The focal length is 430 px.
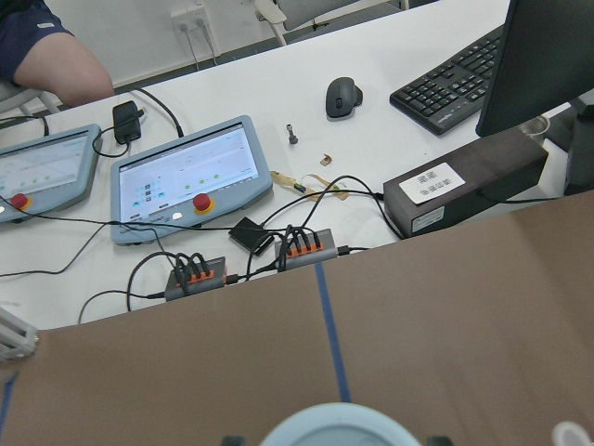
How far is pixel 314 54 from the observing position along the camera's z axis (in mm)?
996

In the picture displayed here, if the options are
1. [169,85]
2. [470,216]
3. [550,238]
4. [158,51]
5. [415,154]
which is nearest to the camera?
[550,238]

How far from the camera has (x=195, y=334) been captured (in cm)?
51.8

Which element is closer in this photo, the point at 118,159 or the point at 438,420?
the point at 438,420

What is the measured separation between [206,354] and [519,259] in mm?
377

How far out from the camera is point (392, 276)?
51.1cm

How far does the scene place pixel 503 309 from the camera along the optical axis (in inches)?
18.22

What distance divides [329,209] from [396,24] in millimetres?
551

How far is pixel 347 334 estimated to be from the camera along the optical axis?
1.576ft

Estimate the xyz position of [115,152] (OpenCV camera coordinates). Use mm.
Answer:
(-394, -148, 926)

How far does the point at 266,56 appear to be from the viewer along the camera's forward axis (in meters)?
1.029

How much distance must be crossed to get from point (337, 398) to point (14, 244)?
28.09 inches

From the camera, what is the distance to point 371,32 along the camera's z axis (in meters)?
1.004

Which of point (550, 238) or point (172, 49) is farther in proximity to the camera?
point (172, 49)

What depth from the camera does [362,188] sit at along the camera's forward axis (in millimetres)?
734

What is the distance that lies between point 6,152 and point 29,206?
221 millimetres

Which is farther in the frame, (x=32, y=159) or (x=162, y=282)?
(x=32, y=159)

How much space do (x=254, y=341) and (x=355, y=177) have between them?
32.7 cm

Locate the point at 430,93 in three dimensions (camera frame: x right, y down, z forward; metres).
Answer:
(0.250, -0.243, 0.814)

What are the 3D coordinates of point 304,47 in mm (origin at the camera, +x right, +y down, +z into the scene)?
(16, -412, 1018)

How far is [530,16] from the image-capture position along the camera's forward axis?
43.0 centimetres

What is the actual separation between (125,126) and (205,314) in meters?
0.591

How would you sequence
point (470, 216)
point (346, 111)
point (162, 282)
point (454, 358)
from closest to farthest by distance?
point (454, 358)
point (470, 216)
point (162, 282)
point (346, 111)
